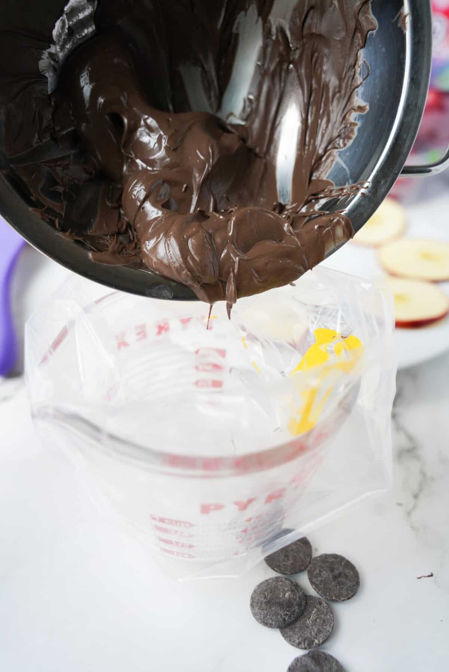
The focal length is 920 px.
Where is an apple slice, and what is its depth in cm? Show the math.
Position in the image: (383, 224)
Edge pixels: (361, 244), (403, 207)
Size in the image = sqrt((403 - 361)**2 + (244 - 207)**2) = 56 px
Physical size ~ 4.5 cm
Depth = focal length * physical size / size in the image = 920 * 4.5 / 56 = 73.9 cm
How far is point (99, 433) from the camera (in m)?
0.416
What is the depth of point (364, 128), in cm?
46.0
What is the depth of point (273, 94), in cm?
49.4
